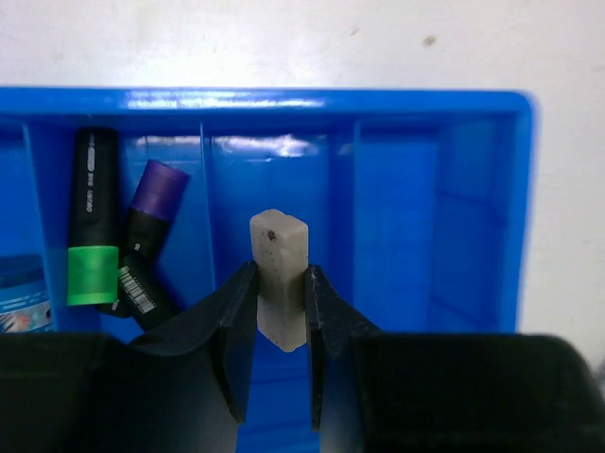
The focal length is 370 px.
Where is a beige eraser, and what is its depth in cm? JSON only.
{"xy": [281, 247], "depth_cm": 12.9}
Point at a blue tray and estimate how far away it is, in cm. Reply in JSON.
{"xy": [285, 99], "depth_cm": 16.9}
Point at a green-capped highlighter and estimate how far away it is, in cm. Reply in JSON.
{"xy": [93, 231], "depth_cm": 21.0}
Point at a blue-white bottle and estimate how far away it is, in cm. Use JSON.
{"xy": [19, 293], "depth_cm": 19.0}
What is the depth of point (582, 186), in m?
0.304
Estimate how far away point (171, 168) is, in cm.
22.8
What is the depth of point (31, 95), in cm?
15.0
